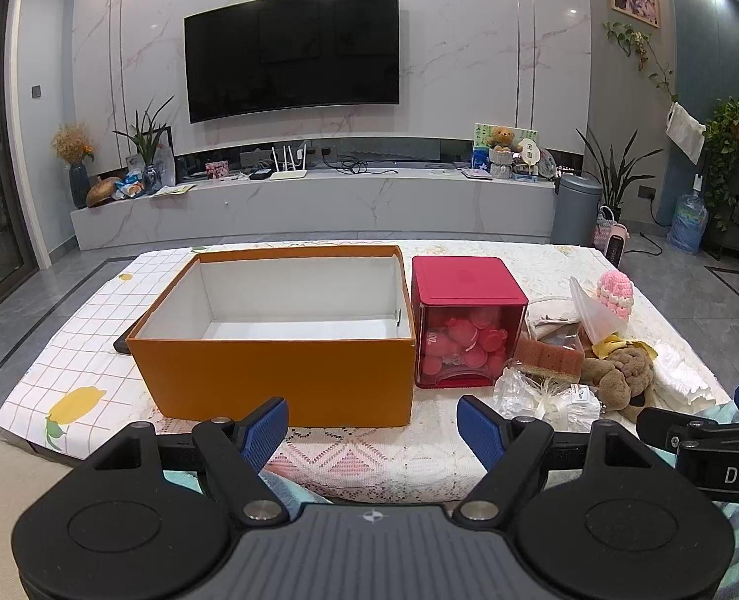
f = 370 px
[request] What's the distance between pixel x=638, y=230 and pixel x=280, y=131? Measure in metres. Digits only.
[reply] 2.477
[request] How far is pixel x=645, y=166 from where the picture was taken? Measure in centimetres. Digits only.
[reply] 188.4
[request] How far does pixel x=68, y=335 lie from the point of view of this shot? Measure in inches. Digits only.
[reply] 20.4
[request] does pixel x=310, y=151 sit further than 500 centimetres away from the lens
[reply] No.
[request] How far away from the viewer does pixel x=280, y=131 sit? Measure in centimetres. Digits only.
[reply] 194.9
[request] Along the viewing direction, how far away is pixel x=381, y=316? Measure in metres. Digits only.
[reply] 0.546
